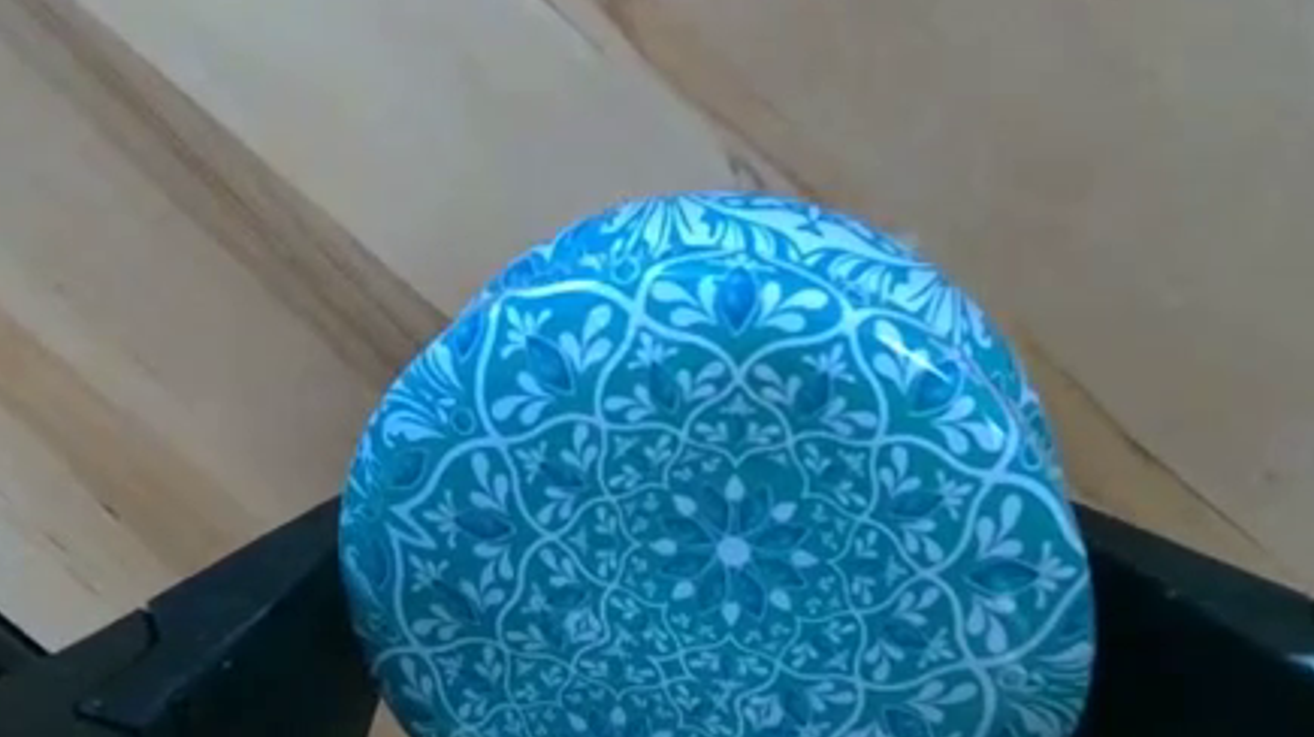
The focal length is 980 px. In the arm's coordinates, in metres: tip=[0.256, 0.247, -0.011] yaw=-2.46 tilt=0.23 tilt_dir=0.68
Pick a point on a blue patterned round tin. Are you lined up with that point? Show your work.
Blue patterned round tin: pixel (714, 557)
Going straight down, the gripper lands at: (716, 511)
Offset right in the image ≈ 0.003 m
Offset up in the image ≈ 0.015 m, ignoring height (the point only appears below the landing spot because of the viewpoint)
Image right, in the arm's axes = (cos(yaw), sin(yaw)) = (cos(-2.46), sin(-2.46)) = (-0.777, -0.630)
Image up, in the arm's axes = (-sin(yaw), cos(yaw)) = (0.630, -0.777)
Move = offset right × image right + offset up × image up = 0.003 × (-0.777, -0.630) + 0.015 × (0.630, -0.777) = (0.007, -0.014) m
Target = tip + move = (0.256, 0.247) + (0.007, -0.014) = (0.263, 0.233) m
Length of the move = √(0.007² + (-0.014)²) = 0.016 m
Lined up (within 0.02 m)? 0.016 < 0.02, so yes
